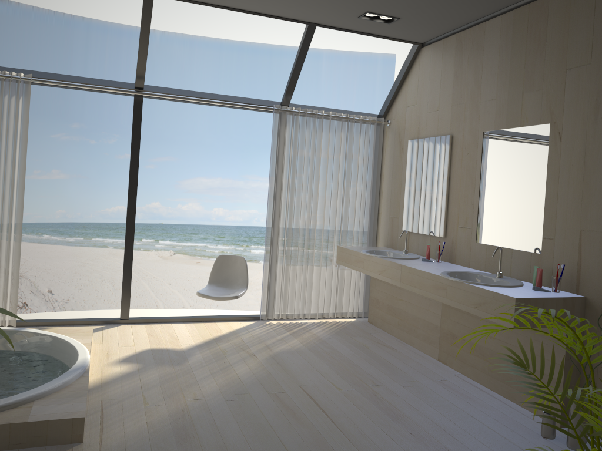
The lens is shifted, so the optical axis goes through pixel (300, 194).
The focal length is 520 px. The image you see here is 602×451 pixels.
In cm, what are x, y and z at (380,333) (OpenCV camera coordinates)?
(75, 131, 491)

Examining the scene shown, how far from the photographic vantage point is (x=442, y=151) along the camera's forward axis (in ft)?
14.7

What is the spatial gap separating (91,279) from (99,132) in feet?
13.1

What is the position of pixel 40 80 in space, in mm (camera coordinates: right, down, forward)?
(-2132, -937, 4265)

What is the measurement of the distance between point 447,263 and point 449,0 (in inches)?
81.0

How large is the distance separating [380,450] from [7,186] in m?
3.48

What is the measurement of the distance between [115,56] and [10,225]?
36.4 feet

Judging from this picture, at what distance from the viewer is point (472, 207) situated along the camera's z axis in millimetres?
4110

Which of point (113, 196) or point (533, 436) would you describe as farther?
point (113, 196)

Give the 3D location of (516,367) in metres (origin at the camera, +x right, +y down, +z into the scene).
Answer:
(0.77, 0.62, 1.85)

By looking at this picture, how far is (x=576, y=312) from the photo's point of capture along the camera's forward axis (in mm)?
3073

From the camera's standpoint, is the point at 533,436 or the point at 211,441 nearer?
the point at 211,441

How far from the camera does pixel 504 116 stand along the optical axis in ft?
12.6

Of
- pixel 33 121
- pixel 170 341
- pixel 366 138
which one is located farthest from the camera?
pixel 33 121

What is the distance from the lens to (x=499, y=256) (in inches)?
149

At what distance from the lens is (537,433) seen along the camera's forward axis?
2974mm

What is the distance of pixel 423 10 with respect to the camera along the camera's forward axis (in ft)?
13.2

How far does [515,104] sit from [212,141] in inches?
474

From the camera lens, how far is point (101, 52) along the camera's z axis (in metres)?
14.0

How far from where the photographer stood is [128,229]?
15.3 ft

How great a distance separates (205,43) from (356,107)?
4754mm

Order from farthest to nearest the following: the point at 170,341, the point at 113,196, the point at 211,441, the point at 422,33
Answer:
1. the point at 113,196
2. the point at 422,33
3. the point at 170,341
4. the point at 211,441

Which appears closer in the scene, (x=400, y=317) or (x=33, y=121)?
(x=400, y=317)
